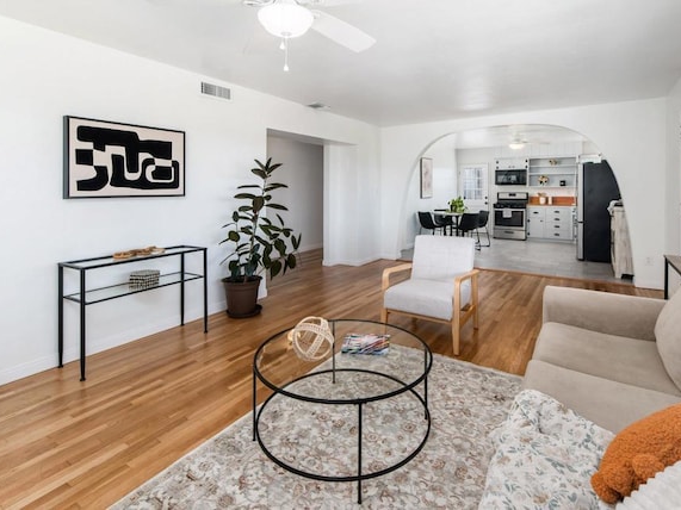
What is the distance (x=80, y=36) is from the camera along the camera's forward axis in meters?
3.02

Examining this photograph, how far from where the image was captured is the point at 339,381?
8.00 feet

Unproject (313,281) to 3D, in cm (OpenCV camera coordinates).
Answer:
(-39, 39, 572)

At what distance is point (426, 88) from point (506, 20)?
1.78 m

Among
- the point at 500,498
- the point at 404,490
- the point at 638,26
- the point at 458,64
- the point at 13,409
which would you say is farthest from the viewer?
the point at 458,64

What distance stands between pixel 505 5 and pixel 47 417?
12.3 ft

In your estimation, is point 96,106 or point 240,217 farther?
point 240,217

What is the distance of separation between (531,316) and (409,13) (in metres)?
3.00

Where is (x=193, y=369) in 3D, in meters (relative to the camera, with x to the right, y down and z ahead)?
(-1.06, 0.83, 2.91)

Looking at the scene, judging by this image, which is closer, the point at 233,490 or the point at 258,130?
the point at 233,490

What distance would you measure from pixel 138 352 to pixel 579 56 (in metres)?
4.53

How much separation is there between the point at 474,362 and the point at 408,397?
0.76 meters

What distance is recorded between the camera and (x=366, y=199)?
23.2ft

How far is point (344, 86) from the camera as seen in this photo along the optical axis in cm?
441

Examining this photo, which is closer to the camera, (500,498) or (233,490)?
(500,498)

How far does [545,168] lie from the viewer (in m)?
10.6

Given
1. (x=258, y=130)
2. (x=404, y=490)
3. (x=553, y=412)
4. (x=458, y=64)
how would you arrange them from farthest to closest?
(x=258, y=130) > (x=458, y=64) > (x=404, y=490) > (x=553, y=412)

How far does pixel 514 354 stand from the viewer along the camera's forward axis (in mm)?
3075

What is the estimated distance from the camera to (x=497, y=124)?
19.6 ft

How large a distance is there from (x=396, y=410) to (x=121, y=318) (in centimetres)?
252

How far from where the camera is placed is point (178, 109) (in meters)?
3.76

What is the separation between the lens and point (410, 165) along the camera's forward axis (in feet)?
22.8

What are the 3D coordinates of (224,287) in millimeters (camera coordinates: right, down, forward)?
(-1202, 342, 4174)
